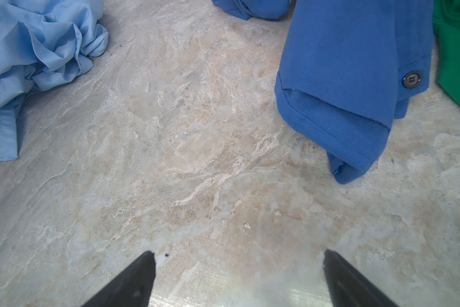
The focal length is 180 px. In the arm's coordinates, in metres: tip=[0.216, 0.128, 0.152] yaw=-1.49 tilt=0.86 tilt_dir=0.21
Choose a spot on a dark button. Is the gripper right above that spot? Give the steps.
Dark button: at (413, 76)
Where the gripper would land: (258, 244)
Gap right in the image ≈ 0.216 m
Gap up in the image ≈ 0.191 m
Image right, in the arm's axes = (cos(yaw), sin(yaw)) = (cos(-1.49), sin(-1.49)) = (0.081, -0.997)
Image up, in the arm's axes = (-sin(yaw), cos(yaw)) = (0.997, 0.081)
Move = gap right × image right + gap up × image up = 0.216 × (0.081, -0.997) + 0.191 × (0.997, 0.081) = (0.208, -0.200) m
Goal = tip + move = (0.216, 0.128) + (0.208, -0.200) = (0.424, -0.072) m
Length of the move = √(0.208² + (-0.200)²) = 0.289 m
Lined up (within 0.02 m)? 0.289 ≥ 0.02, so no
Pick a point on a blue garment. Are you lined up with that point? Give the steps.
Blue garment: at (355, 44)
Where the gripper would land: (258, 244)
Gap right in the image ≈ 0.120 m
Gap up in the image ≈ 0.190 m
Image right, in the arm's axes = (cos(yaw), sin(yaw)) = (cos(-1.49), sin(-1.49)) = (0.081, -0.997)
Image up, in the arm's axes = (-sin(yaw), cos(yaw)) = (0.997, 0.081)
Move = gap right × image right + gap up × image up = 0.120 × (0.081, -0.997) + 0.190 × (0.997, 0.081) = (0.199, -0.104) m
Goal = tip + move = (0.216, 0.128) + (0.199, -0.104) = (0.415, 0.024) m
Length of the move = √(0.199² + (-0.104)²) = 0.225 m
Lined up (within 0.02 m)? 0.225 ≥ 0.02, so no
